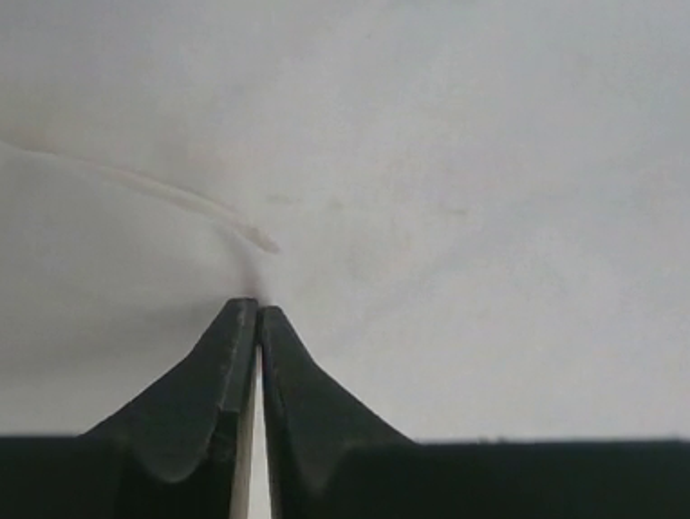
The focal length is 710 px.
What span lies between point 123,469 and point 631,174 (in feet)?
0.62

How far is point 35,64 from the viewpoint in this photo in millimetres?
146

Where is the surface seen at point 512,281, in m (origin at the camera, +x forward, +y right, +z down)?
(0.203, 0.046, 0.006)

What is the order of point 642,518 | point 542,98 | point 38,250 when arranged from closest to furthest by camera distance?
1. point 642,518
2. point 38,250
3. point 542,98

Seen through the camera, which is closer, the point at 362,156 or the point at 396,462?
the point at 396,462

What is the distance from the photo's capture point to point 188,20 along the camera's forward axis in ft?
0.50

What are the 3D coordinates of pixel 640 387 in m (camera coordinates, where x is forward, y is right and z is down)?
(0.234, 0.091, 0.040)

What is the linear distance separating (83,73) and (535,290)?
0.13 meters

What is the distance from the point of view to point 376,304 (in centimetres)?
19.5

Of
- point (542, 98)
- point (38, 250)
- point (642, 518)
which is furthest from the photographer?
point (542, 98)

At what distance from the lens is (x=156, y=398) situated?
91 mm

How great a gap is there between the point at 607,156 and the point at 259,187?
0.09 meters

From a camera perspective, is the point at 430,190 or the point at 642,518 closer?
the point at 642,518

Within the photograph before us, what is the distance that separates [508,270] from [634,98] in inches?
2.15

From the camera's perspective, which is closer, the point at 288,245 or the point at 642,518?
the point at 642,518

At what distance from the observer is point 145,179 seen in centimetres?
16.3

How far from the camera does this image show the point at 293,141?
16.9 centimetres

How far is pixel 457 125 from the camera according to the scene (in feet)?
0.59

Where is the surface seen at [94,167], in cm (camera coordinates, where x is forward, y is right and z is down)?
(15.8, -5.8, -2.1)

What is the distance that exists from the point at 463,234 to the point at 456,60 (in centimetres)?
4.6

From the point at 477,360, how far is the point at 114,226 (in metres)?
0.11

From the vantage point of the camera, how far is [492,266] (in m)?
0.20

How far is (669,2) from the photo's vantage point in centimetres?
18.2
